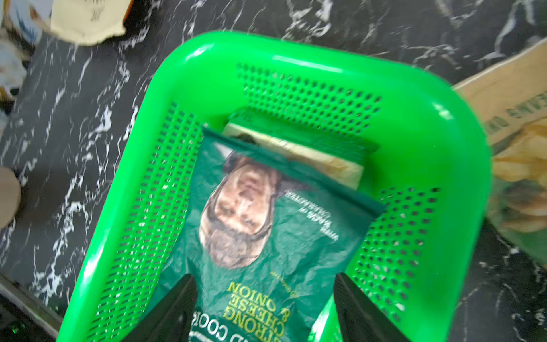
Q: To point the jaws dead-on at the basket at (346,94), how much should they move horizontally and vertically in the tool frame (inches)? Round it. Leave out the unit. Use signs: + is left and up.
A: (-3, 3)
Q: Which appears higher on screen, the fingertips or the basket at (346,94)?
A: the basket at (346,94)
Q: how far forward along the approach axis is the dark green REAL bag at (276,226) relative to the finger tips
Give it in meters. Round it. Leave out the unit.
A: 0.09
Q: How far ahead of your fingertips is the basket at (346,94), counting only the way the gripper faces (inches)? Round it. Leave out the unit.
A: 4
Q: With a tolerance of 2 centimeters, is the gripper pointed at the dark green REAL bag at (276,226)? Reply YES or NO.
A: NO
